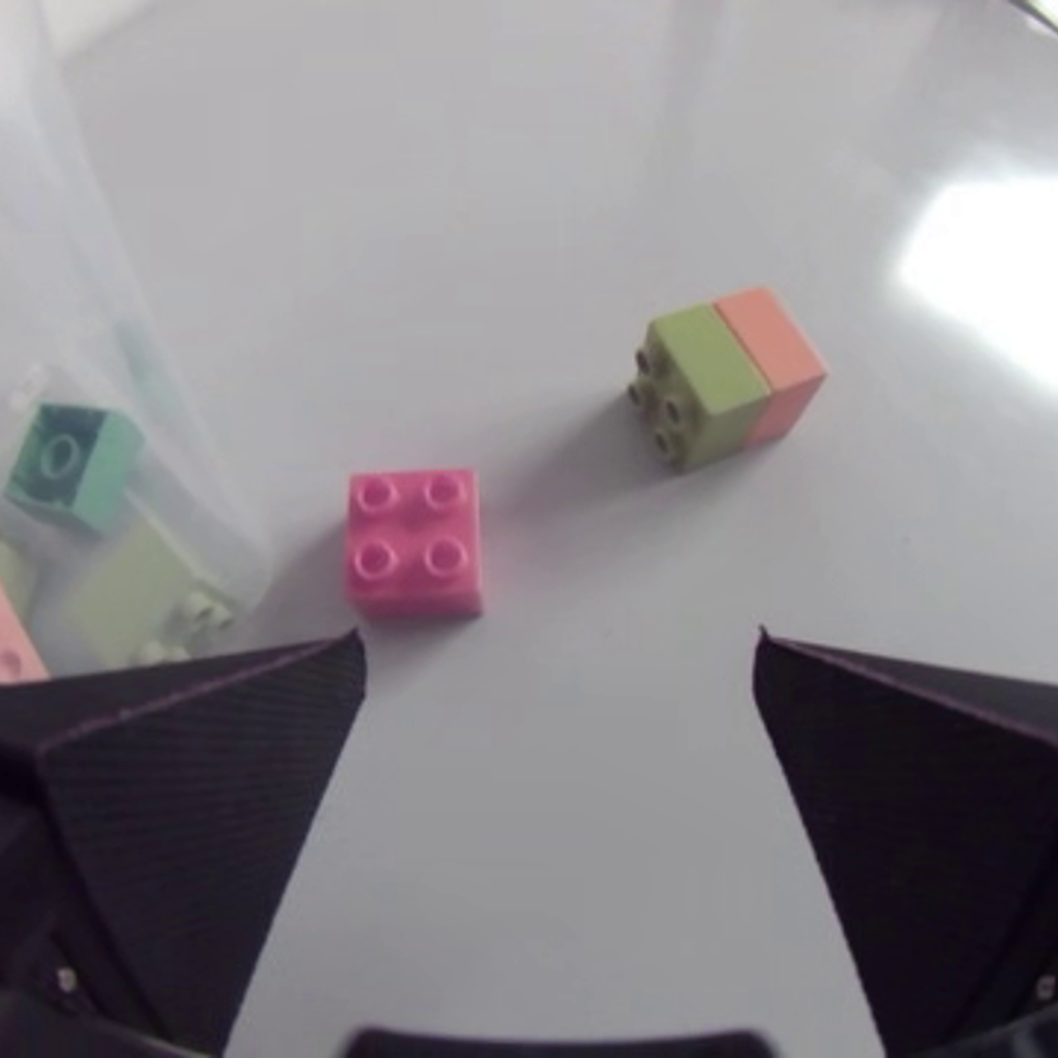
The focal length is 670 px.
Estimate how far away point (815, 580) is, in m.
0.170
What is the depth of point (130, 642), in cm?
12.0
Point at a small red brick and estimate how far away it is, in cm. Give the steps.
Location: (415, 542)
Endpoints: (345, 545), (480, 545)
Span in pixels = 480 - 345 = 135 px
Actual span: about 3.1 cm
Depth = focal length * actual span / span in pixels = 670 * 3.1 / 135 = 15.4 cm
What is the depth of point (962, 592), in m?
0.170
